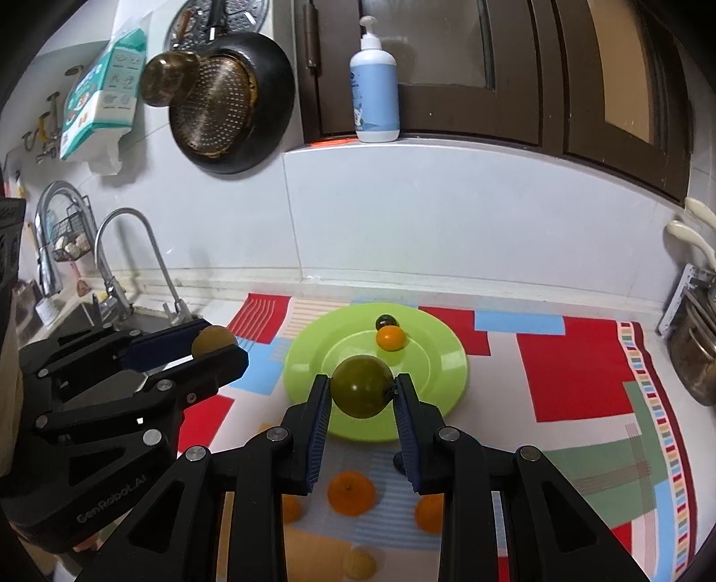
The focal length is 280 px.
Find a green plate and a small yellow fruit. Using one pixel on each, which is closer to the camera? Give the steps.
Green plate: at (433, 358), depth ≈ 32.6 cm
Small yellow fruit: at (212, 338), depth ≈ 13.0 cm
Comparison: 13.0 < 32.6
Closer: small yellow fruit
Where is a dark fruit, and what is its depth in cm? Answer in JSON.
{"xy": [386, 320], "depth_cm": 36.6}
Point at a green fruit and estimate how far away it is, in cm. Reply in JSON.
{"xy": [361, 383], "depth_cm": 10.9}
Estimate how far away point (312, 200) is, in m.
0.36
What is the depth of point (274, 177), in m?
0.35
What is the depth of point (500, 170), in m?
0.28
